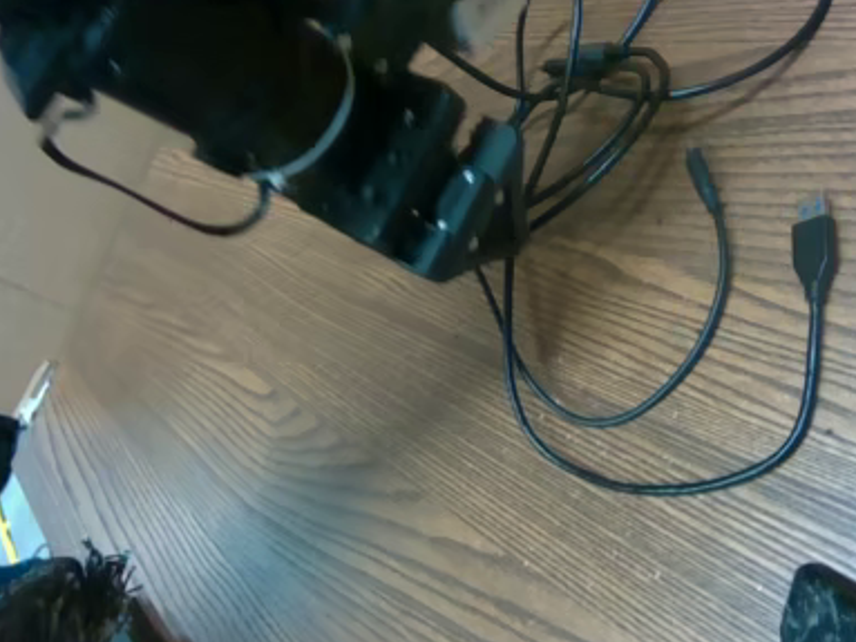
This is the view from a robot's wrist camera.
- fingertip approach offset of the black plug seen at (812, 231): 9.0 inches
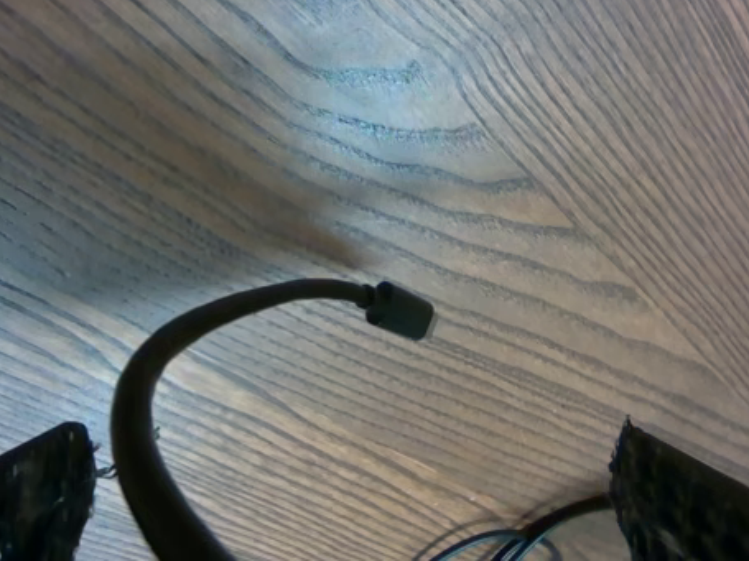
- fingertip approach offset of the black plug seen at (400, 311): 4.0 inches
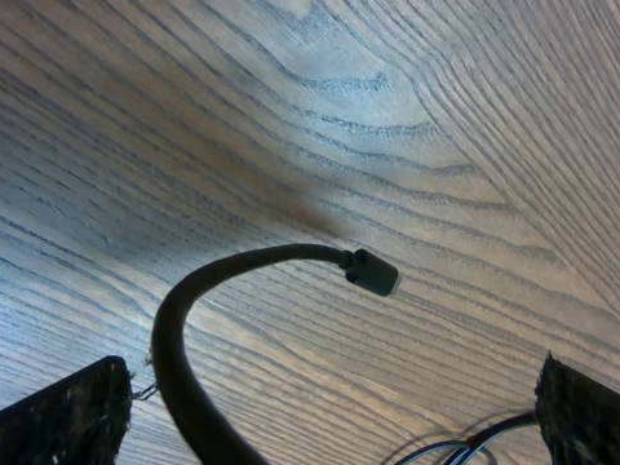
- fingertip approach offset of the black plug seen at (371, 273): 4.0 inches
